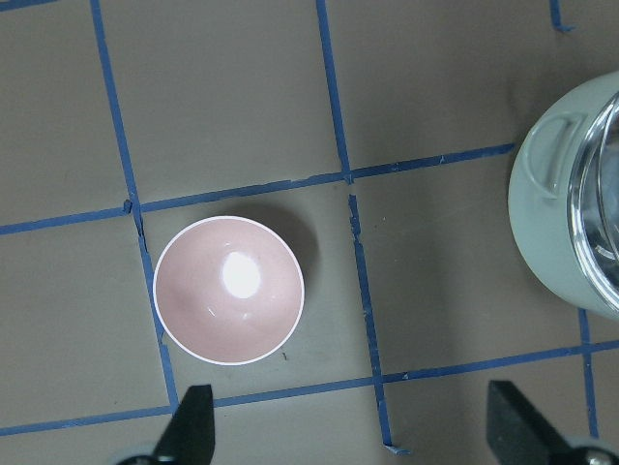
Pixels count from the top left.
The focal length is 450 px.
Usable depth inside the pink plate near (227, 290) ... 5.1cm
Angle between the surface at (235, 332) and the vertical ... 38 degrees
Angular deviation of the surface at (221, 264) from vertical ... 84 degrees
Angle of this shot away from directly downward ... 6 degrees
